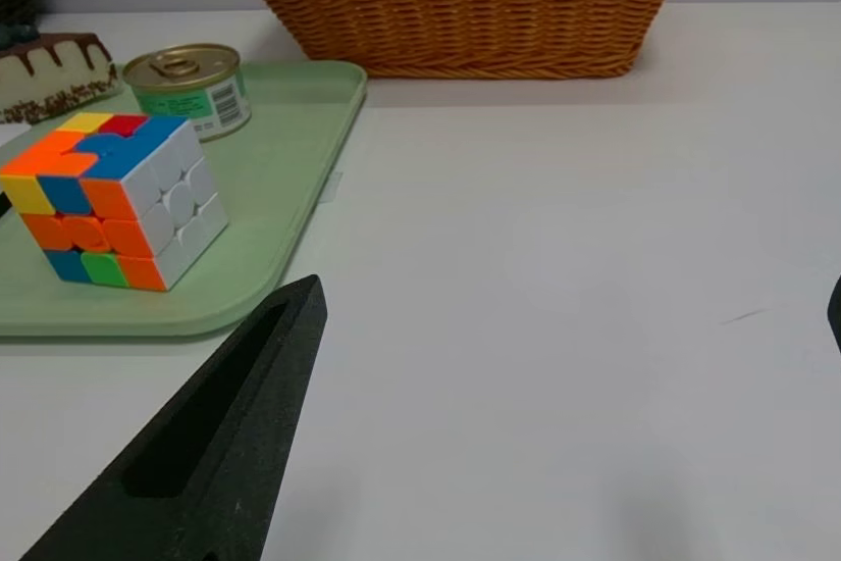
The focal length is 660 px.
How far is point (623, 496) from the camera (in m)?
0.209
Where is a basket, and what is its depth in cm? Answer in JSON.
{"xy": [424, 15], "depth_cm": 41.5}
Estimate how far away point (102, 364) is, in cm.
25.4
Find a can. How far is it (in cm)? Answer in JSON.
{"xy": [184, 79], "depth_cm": 36.8}
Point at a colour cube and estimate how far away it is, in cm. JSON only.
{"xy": [111, 191], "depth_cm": 25.1}
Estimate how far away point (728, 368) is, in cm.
24.8
